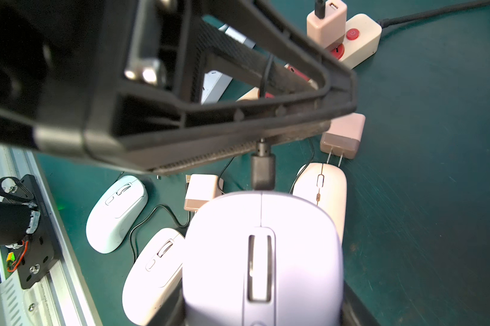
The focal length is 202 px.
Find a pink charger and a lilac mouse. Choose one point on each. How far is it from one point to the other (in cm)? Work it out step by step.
Pink charger: at (327, 15), depth ≈ 22.2 cm
Lilac mouse: at (261, 274), depth ≈ 6.7 cm
Difference in the image plane ≈ 20.7 cm
Depth difference = 22.2 - 6.7 = 15.5 cm
Distance = √(difference in the image plane² + depth difference²) = √(20.7² + 15.5²) = 25.9 cm
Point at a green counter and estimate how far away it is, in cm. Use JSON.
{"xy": [436, 186], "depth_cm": 21.3}
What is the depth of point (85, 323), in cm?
27.3
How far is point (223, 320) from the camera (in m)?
0.066
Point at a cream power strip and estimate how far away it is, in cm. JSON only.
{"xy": [366, 28], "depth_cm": 25.6}
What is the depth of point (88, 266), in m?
0.302
